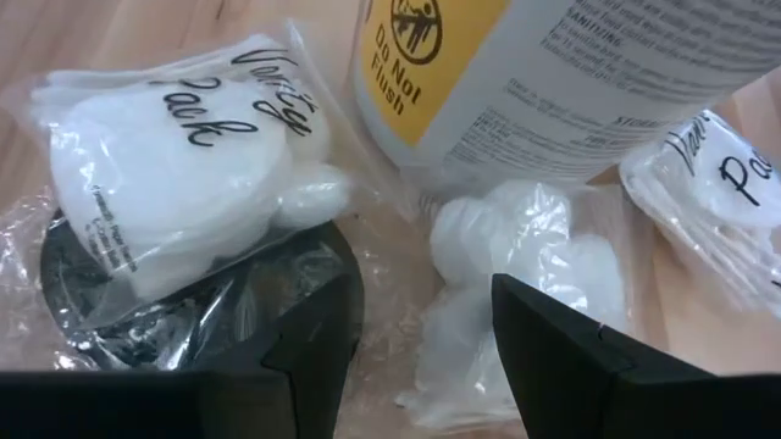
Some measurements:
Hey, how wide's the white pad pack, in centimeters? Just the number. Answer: 7.2
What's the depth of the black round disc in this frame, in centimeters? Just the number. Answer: 10.0
